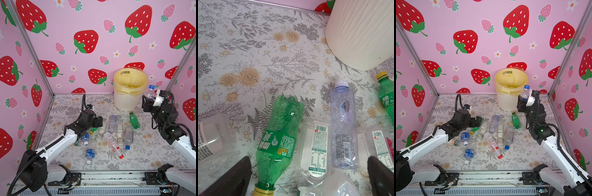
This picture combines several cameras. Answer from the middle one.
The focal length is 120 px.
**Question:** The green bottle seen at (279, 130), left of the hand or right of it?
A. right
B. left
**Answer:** B. left

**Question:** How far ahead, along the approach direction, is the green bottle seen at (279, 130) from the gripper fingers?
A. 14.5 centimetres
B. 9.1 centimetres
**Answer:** B. 9.1 centimetres

